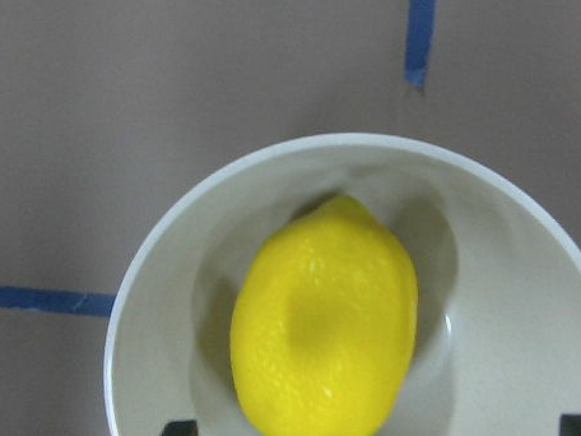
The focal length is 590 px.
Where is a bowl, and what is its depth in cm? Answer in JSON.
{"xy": [520, 347], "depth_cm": 22.8}
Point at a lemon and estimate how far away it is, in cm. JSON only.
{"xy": [324, 312], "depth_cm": 20.3}
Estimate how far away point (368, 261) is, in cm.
20.9
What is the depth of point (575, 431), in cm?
13.7
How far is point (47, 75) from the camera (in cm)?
27.1
